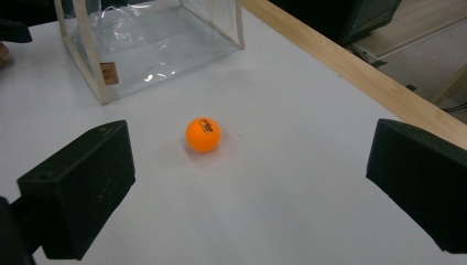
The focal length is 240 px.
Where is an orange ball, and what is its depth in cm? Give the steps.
Location: (203, 130)
Edge pixels: (195, 119), (211, 150)
Apparent size = sqrt((211 - 195)^2 + (150 - 119)^2) = 35 px
Physical size ≈ 4.0 cm
Distance from the camera = focal length * physical size / apparent size = 240 * 4.0 / 35 = 27.4 cm
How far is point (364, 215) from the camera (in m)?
0.24
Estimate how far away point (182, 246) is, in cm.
22.3
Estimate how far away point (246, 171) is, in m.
0.27
